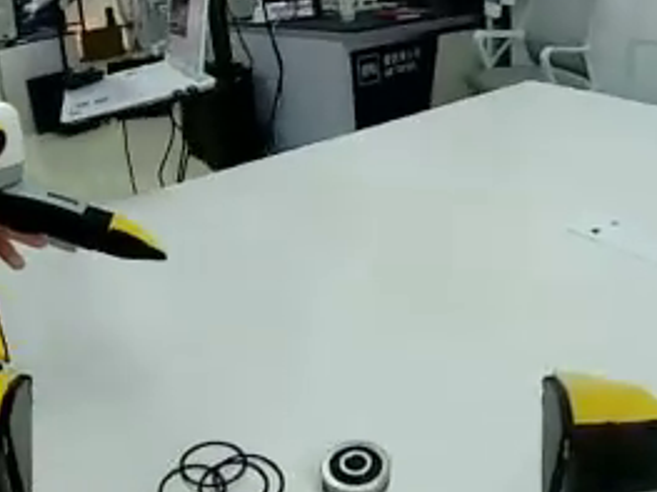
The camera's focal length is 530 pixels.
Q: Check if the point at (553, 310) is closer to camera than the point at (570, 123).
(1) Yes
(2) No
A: (1) Yes
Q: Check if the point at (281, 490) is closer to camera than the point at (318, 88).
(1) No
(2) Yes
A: (2) Yes
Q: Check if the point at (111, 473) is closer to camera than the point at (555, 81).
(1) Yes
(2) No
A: (1) Yes
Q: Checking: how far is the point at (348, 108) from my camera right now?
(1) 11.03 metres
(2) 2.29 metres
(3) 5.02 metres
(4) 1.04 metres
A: (2) 2.29 metres
